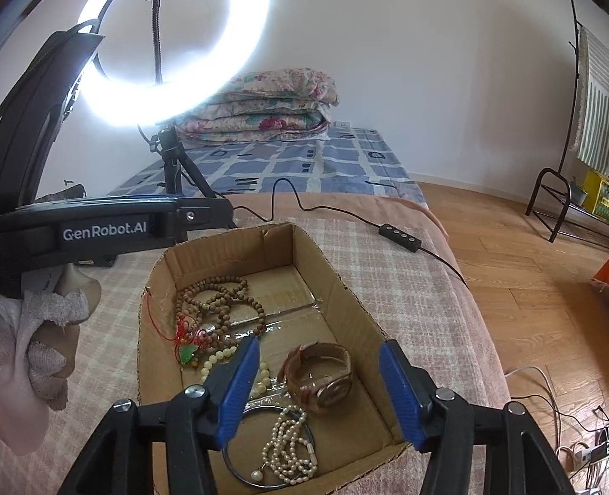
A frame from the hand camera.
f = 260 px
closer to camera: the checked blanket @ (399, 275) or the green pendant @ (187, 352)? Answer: the green pendant
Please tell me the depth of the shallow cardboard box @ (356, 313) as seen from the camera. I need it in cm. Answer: 20.2 cm
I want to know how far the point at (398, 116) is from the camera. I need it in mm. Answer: 1349 mm
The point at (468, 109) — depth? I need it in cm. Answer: 121.3 cm
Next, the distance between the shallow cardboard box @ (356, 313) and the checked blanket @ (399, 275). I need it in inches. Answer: 5.6 in
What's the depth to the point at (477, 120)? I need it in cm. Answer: 123.4 cm
